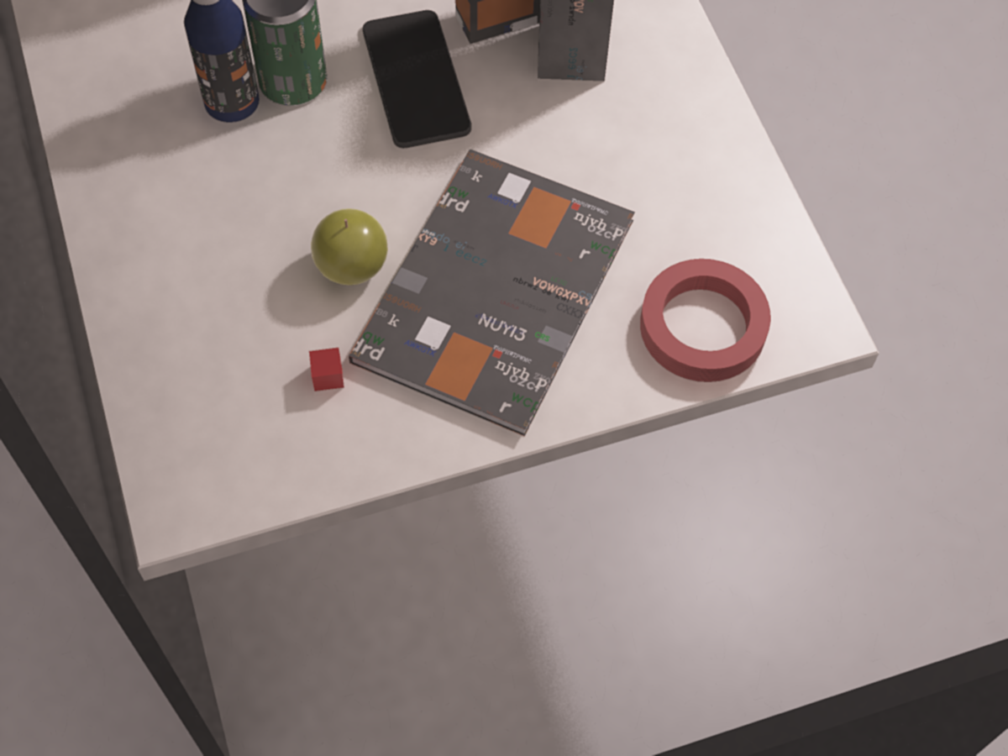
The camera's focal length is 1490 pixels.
What depth does the camera see the block at pixel (x=326, y=369) at?
a) 125 cm
b) 567 cm
c) 59 cm
d) 267 cm
a
Give the depth of the point at (x=398, y=531) relative to the camera.
a) 388 cm
b) 187 cm
b
For this photo, is the book at pixel (x=493, y=291) or the point at (x=900, y=735) closer to the camera?
a) the book at pixel (x=493, y=291)
b) the point at (x=900, y=735)
b
How far away does the point at (x=527, y=472) sit from the point where this was shot?
a) 390 cm
b) 191 cm
c) 793 cm
b
State how much farther from the camera the point at (x=513, y=480) is than the point at (x=595, y=262).
a) 59 cm
b) 112 cm
a
How far from the camera would you say the phone at pixel (x=416, y=79) is?
a) 143 cm
b) 290 cm
c) 1203 cm
d) 591 cm
a
